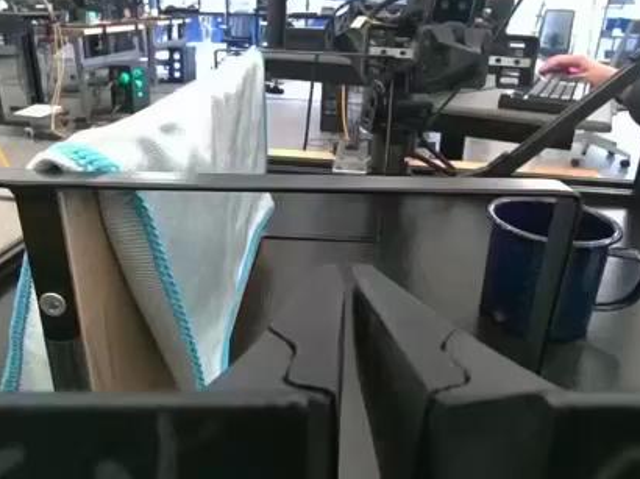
- If I'm looking into the lens and want the handle seen at (632, 297) moved next to the navy mug seen at (522, 214), do I move it to my left or right?
[a] left [b] right
- b
- With y measured upward from the image's bottom edge, which of the navy mug seen at (522, 214) or the handle seen at (632, 297) comes first when sorting by y descending?
[a] the navy mug [b] the handle
- a
- From the camera's view, to which side is the gripper displaced from the handle seen at (632, 297), right or left?
[a] right [b] left
- b
- From the camera's point of view, which way should the gripper move to get away from the navy mug seen at (522, 214), right or left?
[a] right [b] left
- b
